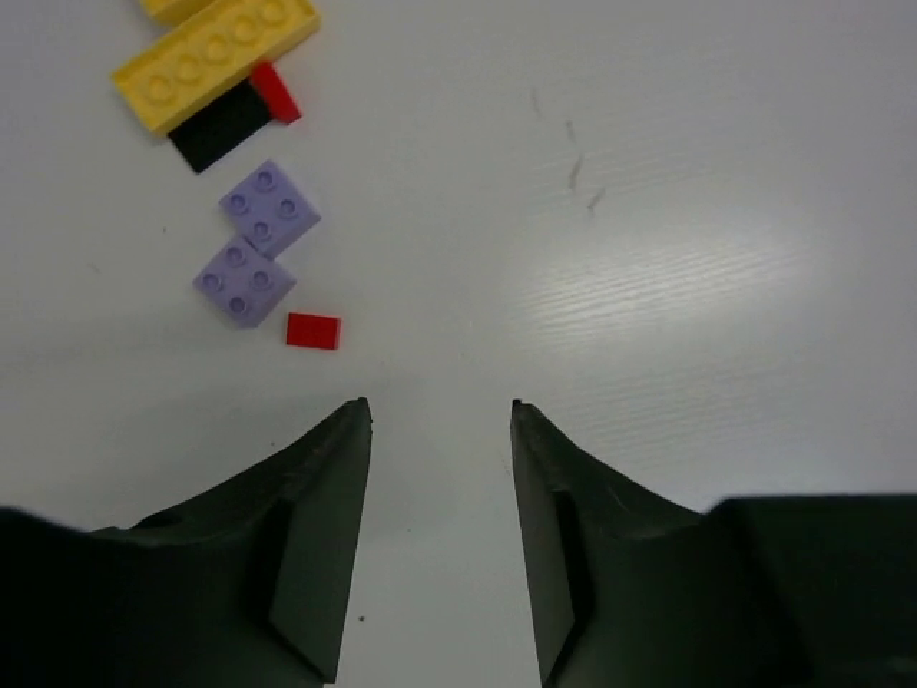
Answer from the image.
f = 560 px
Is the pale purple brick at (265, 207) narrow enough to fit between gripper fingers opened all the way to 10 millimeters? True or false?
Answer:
False.
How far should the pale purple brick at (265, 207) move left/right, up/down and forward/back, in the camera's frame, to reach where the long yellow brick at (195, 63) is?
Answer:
Left 33 millimeters, then up 67 millimeters, then forward 0 millimeters.
